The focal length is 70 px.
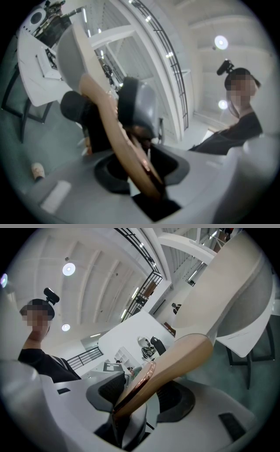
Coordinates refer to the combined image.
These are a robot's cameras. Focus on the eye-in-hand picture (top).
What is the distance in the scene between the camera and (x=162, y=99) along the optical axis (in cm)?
279.7

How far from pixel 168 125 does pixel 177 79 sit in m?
2.685

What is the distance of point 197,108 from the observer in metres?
4.029

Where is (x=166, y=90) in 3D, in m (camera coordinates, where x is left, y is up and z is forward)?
(-0.793, 0.682, 1.922)

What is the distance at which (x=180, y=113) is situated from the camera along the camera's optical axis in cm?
252.6

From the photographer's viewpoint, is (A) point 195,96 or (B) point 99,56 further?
(A) point 195,96

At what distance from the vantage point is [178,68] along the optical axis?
7.308ft

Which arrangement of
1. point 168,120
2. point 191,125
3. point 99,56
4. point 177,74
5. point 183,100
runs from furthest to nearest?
1. point 191,125
2. point 168,120
3. point 183,100
4. point 177,74
5. point 99,56

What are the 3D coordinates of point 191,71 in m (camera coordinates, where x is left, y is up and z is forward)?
(-2.870, 2.321, 2.862)

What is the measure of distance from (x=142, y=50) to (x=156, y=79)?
3.117 ft

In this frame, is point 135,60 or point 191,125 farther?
point 191,125

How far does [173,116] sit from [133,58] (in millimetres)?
2937

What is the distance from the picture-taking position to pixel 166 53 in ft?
5.877

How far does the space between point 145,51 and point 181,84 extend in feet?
6.906

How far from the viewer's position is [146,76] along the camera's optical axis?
2.586 m

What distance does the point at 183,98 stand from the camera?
289.5cm

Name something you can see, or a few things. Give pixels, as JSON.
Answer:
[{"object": "handle", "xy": [115, 131]}]

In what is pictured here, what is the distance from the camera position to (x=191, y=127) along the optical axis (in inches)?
158.63
